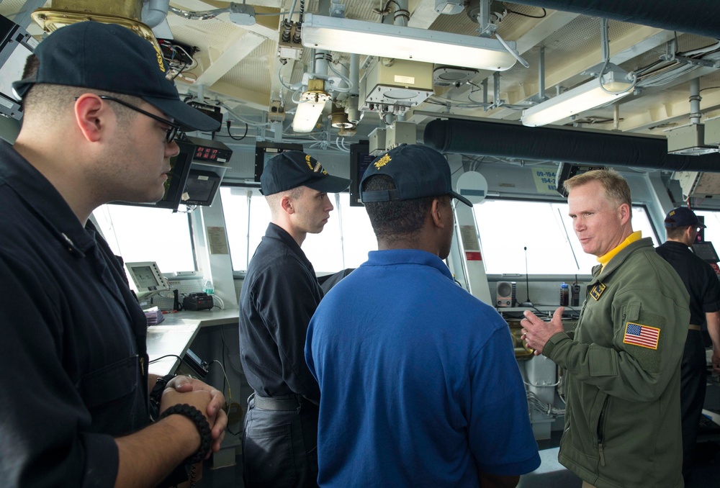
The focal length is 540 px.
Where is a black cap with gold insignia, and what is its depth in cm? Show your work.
Position in the image: (412, 174)
Edge pixels: (364, 174), (449, 175)
Size in the image = √((449 − 364)² + (175 − 174)²) = 85 px
Actual size ≈ 15.4 cm
Depth = focal length × actual size ÷ size in the image = 540 × 15.4 ÷ 85 = 97.8 cm
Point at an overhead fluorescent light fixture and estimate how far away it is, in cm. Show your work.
Position in the image: (405, 42)
Edge pixels: (303, 29), (516, 60)
Size in the image = √((516 − 303)² + (60 − 29)²) = 215 px
Actual size ≈ 68.3 cm
Depth = focal length × actual size ÷ size in the image = 540 × 68.3 ÷ 215 = 171.5 cm
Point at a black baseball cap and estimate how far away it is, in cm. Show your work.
Position in the image: (111, 68)
Edge pixels: (41, 42), (218, 122)
Size in the image = √((218 − 41)² + (122 − 42)²) = 194 px
Actual size ≈ 26.9 cm
Depth = focal length × actual size ÷ size in the image = 540 × 26.9 ÷ 194 = 74.9 cm
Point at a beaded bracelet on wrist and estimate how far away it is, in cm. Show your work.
Position in the image: (199, 426)
Edge pixels: (181, 404), (206, 454)
Size in the image = √((206 − 181)² + (454 − 404)²) = 56 px
Actual size ≈ 8.0 cm
Depth = focal length × actual size ÷ size in the image = 540 × 8.0 ÷ 56 = 77.1 cm
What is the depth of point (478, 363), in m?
0.83
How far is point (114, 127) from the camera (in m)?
0.75
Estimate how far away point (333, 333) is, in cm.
94.3
